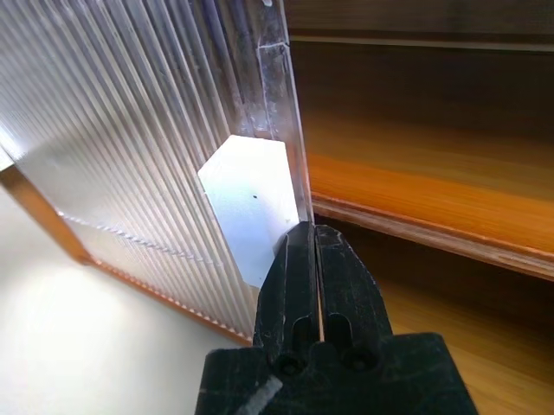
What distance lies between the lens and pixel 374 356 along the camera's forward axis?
61mm

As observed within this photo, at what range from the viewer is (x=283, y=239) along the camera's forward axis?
104 mm

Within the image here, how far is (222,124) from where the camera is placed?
0.12m

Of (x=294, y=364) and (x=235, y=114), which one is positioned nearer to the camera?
(x=294, y=364)

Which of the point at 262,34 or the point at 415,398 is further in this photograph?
the point at 262,34

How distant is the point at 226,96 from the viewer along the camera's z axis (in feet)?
0.36

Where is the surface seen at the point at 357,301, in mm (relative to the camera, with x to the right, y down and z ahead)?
(18, 21, 75)

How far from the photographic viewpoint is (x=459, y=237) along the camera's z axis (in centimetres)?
19.1

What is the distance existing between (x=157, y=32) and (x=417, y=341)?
0.12 m

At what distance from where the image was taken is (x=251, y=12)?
0.300 feet

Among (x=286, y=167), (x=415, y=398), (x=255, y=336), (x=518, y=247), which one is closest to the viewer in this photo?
(x=415, y=398)

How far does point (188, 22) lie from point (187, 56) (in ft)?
0.04

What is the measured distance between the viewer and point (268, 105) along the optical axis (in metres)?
0.10

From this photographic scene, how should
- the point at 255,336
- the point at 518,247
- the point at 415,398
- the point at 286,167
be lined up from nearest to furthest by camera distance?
the point at 415,398, the point at 255,336, the point at 286,167, the point at 518,247

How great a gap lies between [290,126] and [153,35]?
65 millimetres

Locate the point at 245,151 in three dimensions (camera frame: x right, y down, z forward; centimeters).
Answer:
(-0.9, -1.6, 10.2)

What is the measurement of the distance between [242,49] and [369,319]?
3.06 inches

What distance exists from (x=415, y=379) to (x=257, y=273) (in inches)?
2.73

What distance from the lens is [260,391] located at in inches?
2.29

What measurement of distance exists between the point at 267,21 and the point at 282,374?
84 millimetres

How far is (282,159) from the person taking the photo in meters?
0.10

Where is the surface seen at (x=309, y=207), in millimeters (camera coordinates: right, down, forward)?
(12, 1, 114)

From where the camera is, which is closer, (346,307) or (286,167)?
(346,307)
